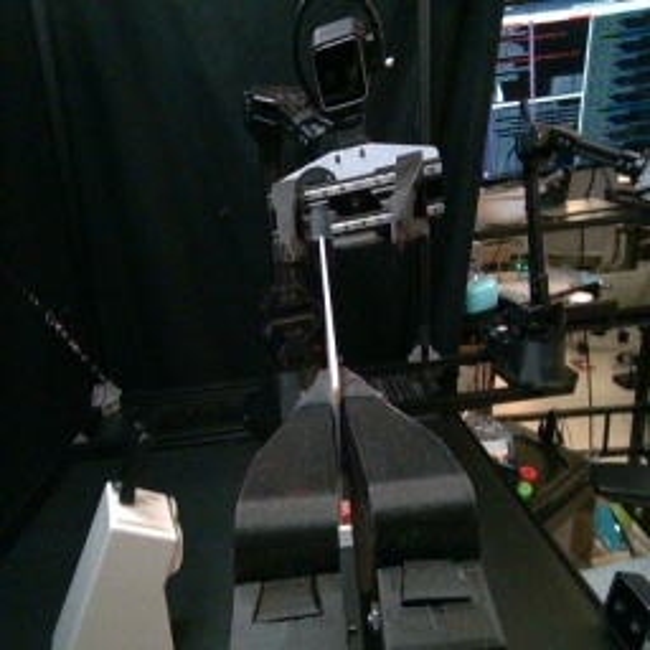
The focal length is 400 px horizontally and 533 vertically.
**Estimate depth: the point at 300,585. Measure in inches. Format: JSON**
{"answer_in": 2.8}

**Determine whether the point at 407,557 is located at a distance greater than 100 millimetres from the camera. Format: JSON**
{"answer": false}

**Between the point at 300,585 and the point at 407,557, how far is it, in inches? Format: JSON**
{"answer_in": 0.8}

